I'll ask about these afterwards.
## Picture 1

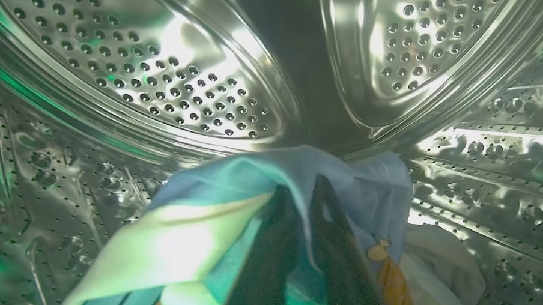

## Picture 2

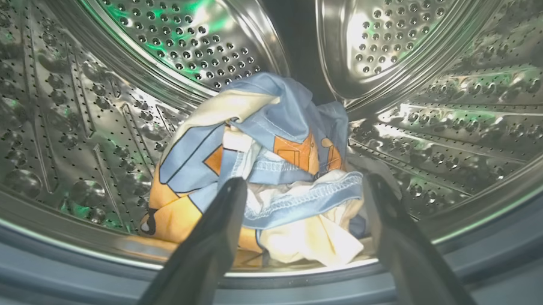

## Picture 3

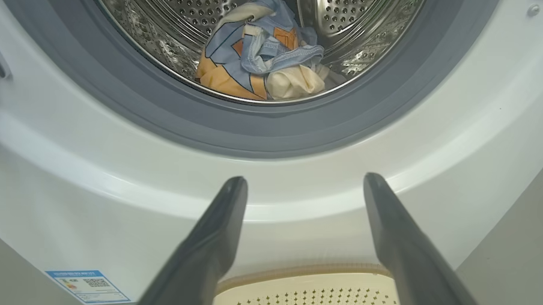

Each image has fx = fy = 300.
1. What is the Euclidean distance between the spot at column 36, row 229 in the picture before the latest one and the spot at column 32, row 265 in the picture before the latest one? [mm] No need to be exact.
It comes to 19mm.
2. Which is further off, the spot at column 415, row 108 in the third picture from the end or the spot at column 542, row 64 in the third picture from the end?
The spot at column 415, row 108 in the third picture from the end.
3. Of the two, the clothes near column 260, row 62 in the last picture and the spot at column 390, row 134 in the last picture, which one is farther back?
Looks like the clothes near column 260, row 62 in the last picture.
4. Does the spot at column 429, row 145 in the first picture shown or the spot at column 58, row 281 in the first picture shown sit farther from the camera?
The spot at column 429, row 145 in the first picture shown is the farther one.
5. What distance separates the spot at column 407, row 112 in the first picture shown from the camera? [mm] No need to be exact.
Somewhere near 274mm.
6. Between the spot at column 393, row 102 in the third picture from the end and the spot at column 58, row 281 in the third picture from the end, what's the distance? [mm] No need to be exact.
It comes to 292mm.
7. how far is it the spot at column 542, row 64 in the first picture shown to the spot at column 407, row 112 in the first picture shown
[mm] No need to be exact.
roughly 113mm
